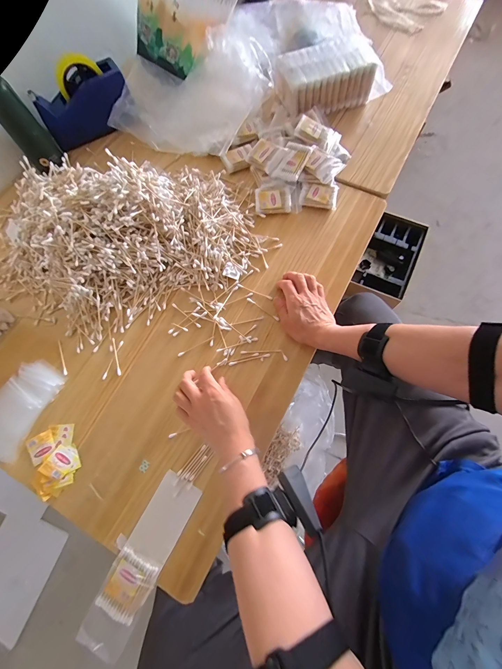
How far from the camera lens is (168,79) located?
2.063ft

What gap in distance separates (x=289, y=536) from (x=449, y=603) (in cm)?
15.5

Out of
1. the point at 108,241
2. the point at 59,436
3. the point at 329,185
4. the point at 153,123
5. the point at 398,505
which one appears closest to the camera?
the point at 398,505

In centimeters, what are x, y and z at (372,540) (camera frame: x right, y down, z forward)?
(17.5, 29.8, 38.4)

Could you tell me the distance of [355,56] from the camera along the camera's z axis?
0.59 m

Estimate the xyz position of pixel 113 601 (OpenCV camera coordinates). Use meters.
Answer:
(-0.191, 0.371, 0.370)

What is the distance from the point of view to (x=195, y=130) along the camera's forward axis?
625mm

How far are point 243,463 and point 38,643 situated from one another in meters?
1.16

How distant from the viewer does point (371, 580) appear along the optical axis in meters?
0.36

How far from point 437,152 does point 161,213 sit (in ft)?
4.85

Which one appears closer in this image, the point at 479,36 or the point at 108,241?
the point at 108,241

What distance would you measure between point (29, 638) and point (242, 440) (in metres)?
1.15

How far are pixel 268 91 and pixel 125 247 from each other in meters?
0.54

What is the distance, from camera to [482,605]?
0.595 feet

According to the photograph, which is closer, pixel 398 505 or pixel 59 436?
pixel 398 505

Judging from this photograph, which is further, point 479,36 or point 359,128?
point 479,36

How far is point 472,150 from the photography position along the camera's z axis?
1.26 meters

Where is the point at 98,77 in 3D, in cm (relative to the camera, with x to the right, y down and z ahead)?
(-32.3, -54.4, 56.4)

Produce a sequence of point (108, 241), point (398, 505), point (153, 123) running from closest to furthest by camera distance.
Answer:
point (398, 505), point (108, 241), point (153, 123)

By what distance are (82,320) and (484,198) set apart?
4.814 feet

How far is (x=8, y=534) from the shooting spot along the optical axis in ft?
2.88

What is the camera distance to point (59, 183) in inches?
19.53

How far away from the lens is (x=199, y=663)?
395mm
